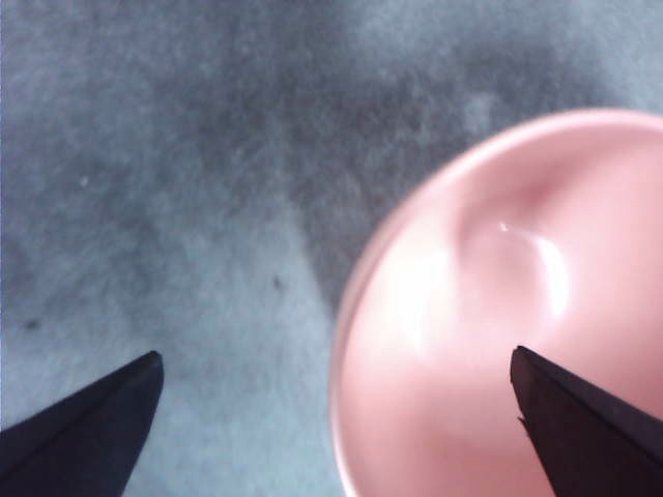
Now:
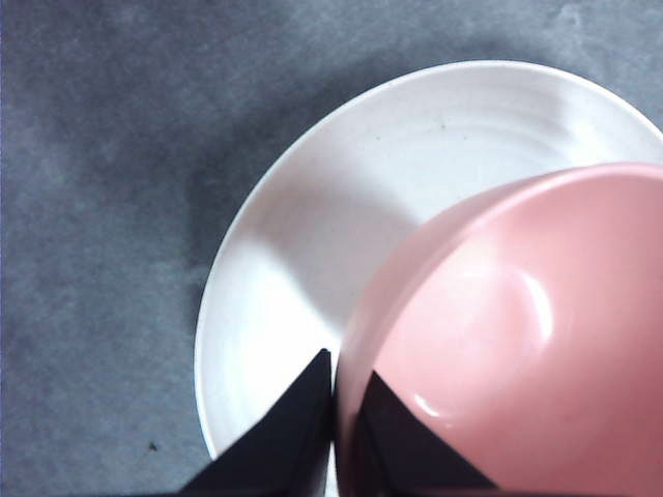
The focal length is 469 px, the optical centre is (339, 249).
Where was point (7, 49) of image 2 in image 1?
out of view
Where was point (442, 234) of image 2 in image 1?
moved
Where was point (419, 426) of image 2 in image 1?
on the gripper
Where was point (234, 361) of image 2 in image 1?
out of view
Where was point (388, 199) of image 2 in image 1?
out of view
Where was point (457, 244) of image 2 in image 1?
moved
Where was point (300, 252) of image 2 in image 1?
out of view
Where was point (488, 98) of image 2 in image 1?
out of view
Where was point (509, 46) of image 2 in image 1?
out of view
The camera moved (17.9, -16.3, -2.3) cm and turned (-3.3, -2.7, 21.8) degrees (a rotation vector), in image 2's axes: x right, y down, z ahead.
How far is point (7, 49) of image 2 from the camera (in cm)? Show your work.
In image 1: out of view, so can't triangulate
Estimated depth ≈ 15.7 cm
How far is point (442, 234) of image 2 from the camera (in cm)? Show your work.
In image 1: it moved, so can't triangulate
Estimated depth ≈ 9.4 cm
